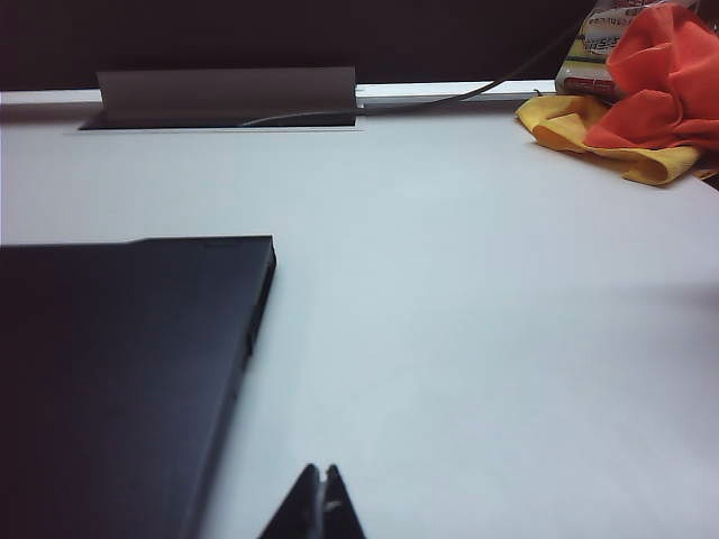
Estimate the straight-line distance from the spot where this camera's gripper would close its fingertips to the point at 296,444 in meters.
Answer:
0.17

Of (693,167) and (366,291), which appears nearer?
(366,291)

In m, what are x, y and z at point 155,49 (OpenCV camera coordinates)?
(-0.294, -0.305, 0.718)

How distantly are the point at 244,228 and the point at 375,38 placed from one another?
415 millimetres

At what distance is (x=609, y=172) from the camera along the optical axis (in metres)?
0.53

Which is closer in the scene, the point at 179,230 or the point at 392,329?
the point at 392,329

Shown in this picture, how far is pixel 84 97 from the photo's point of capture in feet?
2.66

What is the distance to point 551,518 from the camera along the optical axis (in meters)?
0.22

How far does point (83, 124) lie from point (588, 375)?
722 millimetres

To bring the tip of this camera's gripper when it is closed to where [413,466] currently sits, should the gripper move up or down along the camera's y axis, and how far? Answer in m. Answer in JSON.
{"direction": "down", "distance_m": 0.058}

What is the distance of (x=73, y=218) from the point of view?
18.68 inches

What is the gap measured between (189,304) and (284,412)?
0.10 metres

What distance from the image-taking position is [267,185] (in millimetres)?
526

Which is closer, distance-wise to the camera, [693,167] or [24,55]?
[693,167]

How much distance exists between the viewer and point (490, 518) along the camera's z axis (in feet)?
0.73

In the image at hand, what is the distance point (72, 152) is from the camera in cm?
62.3

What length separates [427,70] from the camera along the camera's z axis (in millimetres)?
752

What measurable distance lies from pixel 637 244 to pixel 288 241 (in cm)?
28.2

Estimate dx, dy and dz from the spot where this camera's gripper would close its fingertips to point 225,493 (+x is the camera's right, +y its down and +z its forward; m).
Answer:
(-0.055, 0.066, 0.138)

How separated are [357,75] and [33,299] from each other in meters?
0.56

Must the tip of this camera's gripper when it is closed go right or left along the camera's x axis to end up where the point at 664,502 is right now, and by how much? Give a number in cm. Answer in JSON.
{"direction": "right", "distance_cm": 14.0}

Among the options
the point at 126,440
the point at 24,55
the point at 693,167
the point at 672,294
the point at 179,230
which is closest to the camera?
the point at 126,440

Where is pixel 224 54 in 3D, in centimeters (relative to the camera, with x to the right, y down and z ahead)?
(-20.0, -30.1, 72.4)

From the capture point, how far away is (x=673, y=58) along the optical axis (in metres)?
0.53

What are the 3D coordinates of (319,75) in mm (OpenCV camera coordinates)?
(-66, -273, 728)

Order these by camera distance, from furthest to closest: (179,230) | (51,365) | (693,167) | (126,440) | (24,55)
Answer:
(24,55) > (693,167) > (179,230) > (51,365) > (126,440)

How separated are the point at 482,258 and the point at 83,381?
27.9 centimetres
